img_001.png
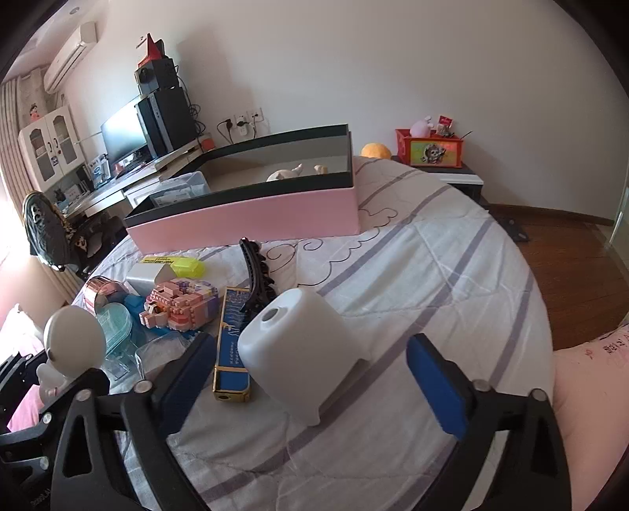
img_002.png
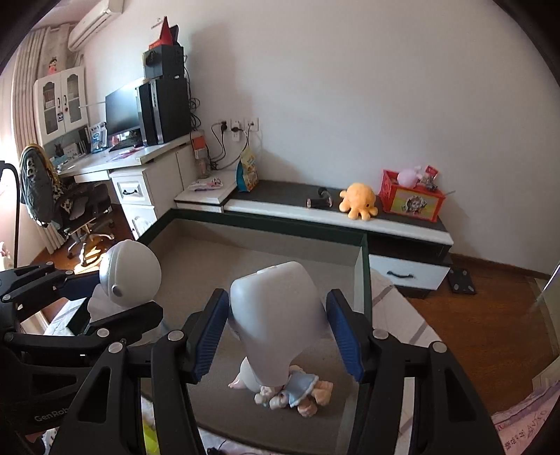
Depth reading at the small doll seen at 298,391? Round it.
Around 5 inches

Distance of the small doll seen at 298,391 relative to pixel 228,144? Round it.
Around 50 inches

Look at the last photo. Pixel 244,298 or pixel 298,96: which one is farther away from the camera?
Pixel 298,96

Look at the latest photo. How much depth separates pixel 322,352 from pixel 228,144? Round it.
Around 39 inches

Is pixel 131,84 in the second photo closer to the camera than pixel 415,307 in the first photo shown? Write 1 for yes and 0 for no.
0

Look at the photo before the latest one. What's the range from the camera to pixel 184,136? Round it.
Around 42 inches

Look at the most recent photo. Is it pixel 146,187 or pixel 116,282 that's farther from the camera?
Pixel 146,187

